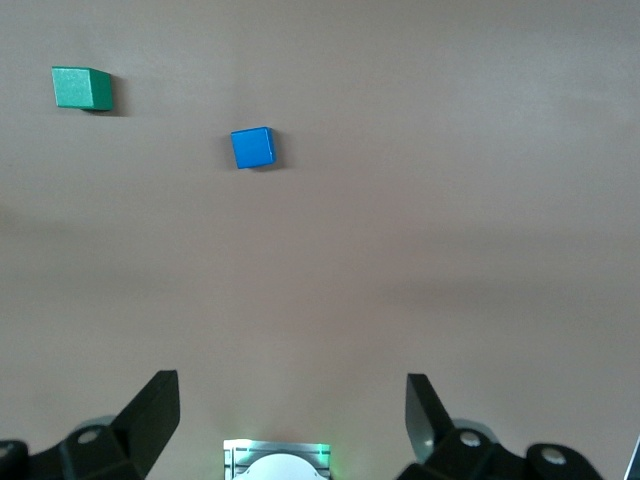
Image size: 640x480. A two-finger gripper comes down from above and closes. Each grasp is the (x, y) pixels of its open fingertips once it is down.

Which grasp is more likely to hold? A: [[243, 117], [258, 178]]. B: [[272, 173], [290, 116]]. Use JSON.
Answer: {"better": "A", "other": "slips"}

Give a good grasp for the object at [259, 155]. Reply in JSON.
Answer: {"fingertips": [[230, 152], [281, 143]]}

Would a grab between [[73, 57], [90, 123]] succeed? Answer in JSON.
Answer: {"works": true}

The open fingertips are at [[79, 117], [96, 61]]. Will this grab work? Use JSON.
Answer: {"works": true}

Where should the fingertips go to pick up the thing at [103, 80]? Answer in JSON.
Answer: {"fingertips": [[82, 63], [91, 117]]}

